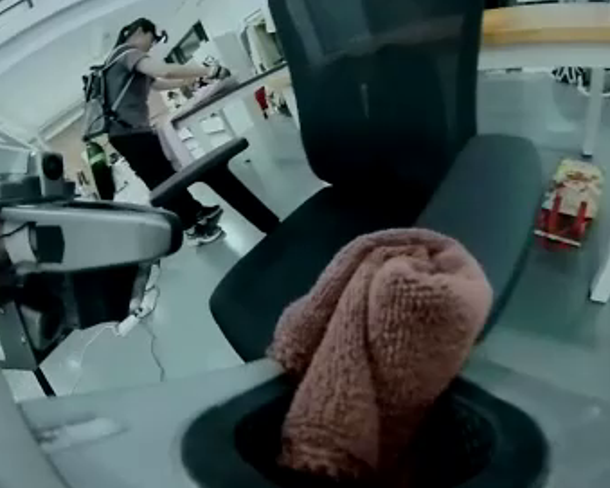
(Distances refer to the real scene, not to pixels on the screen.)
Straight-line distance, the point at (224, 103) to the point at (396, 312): 1.621 m.
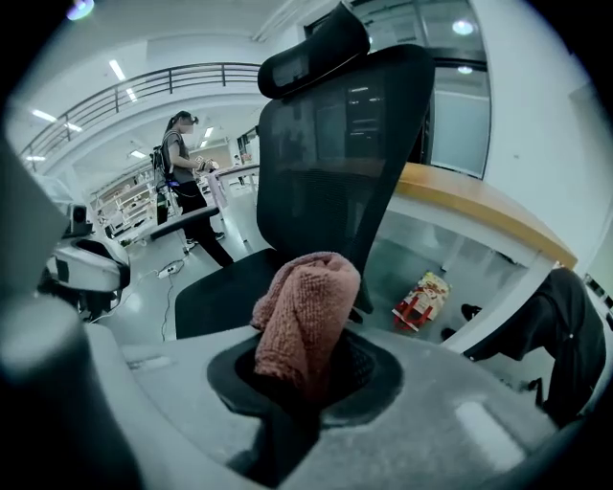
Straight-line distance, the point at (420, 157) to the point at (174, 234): 4.383 m.
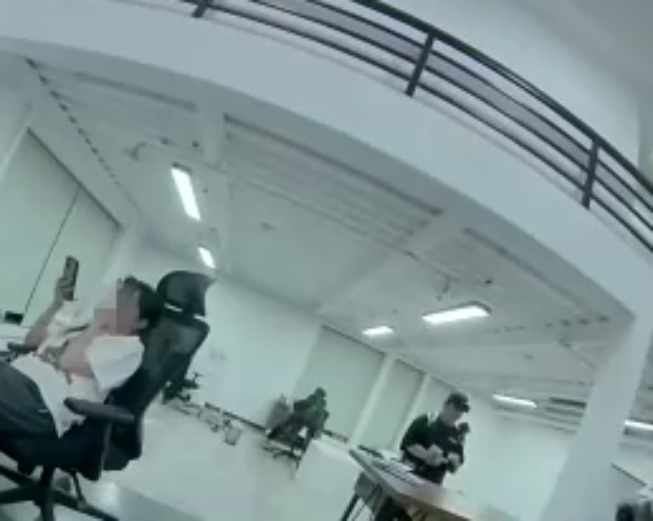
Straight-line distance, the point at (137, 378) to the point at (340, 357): 5.018 m.
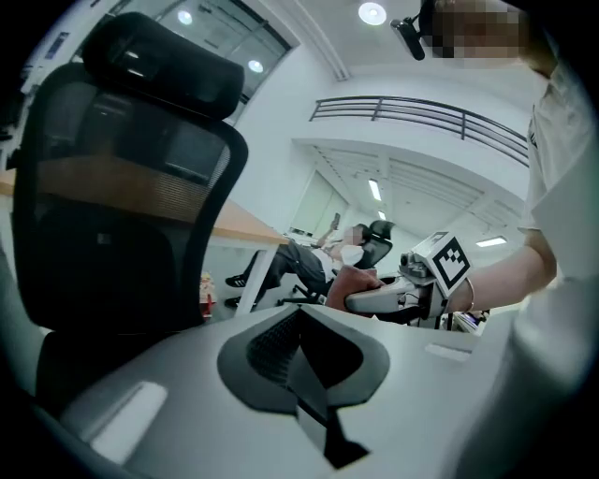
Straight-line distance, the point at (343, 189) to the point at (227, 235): 5.460 m.
